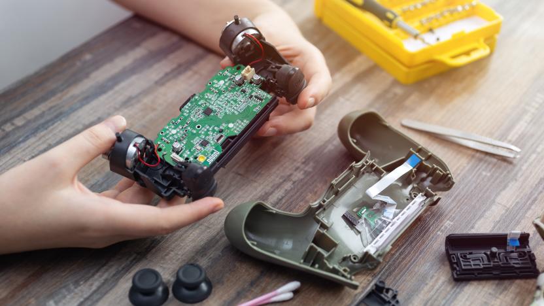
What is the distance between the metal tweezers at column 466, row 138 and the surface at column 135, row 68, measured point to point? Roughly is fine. 27 centimeters.
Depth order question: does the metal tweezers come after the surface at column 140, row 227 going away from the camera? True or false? True.
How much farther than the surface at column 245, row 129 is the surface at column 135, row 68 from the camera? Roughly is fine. 12 centimeters.
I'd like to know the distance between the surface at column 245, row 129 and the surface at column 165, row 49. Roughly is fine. 18 centimeters.
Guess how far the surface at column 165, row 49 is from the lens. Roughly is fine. 68 centimeters.
